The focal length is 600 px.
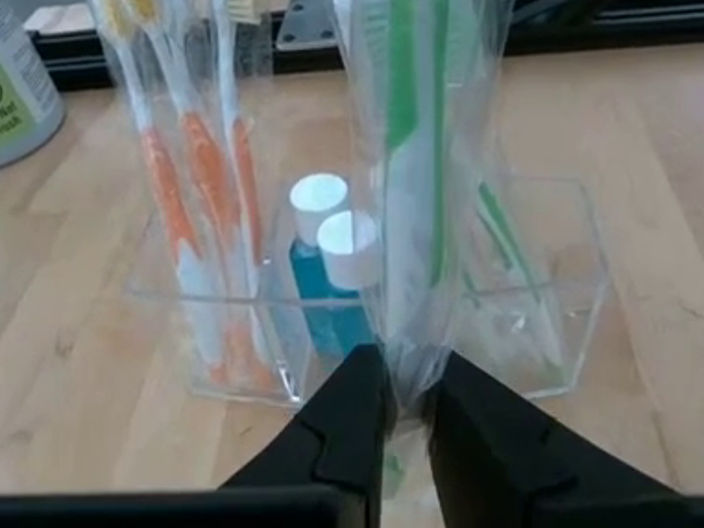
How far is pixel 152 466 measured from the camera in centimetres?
26.4

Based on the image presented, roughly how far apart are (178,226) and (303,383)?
90mm

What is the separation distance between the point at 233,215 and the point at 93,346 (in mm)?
129

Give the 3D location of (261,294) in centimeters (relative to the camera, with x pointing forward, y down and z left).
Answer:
(24.7, 1.3, 3.7)

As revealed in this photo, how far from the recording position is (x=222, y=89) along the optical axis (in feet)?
0.752

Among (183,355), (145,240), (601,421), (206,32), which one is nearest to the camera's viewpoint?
(206,32)

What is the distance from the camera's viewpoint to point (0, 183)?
0.429m

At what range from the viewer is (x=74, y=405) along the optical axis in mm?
292

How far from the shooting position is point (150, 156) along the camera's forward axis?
9.85 inches

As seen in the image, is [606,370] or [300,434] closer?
[300,434]

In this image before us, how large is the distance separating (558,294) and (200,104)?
19.2cm

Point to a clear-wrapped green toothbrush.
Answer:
[418, 91]

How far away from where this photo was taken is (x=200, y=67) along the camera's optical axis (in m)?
0.231

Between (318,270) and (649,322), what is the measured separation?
16.4 centimetres

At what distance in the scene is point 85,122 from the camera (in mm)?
470

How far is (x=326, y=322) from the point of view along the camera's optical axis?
9.42 inches

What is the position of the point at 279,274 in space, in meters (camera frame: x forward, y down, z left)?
(0.251, 0.004, 0.030)

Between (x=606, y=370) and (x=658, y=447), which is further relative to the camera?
(x=606, y=370)
